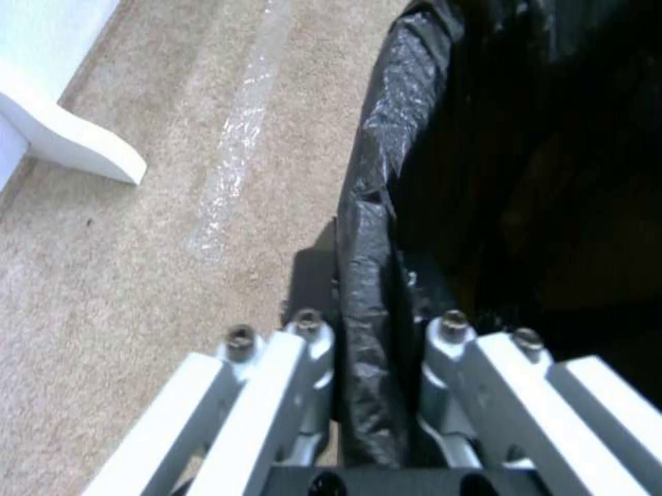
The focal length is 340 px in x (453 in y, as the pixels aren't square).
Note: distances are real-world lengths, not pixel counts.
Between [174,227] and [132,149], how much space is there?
3.50 inches

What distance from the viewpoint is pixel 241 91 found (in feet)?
1.55

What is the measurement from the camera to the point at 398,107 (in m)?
0.12

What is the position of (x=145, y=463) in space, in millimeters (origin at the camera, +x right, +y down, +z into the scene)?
(-31, 27, 56)

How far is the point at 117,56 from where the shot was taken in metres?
0.49

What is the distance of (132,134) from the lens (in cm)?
43.7

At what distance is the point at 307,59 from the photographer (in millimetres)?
496

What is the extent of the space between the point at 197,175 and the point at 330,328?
37.4cm

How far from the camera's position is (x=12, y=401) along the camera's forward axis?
0.31m

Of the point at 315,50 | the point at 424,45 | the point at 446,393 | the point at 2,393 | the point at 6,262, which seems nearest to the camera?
the point at 446,393

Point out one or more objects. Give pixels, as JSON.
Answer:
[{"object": "black liner", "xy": [369, 275]}]

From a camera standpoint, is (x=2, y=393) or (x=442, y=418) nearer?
(x=442, y=418)

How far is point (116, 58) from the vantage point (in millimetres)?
488

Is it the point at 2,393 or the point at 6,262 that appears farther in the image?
the point at 6,262

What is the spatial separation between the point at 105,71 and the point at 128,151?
161 mm

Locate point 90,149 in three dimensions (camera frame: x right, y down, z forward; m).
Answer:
(-0.272, -0.084, 0.378)

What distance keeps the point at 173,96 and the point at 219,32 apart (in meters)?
0.11

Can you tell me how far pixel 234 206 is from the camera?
1.329 feet
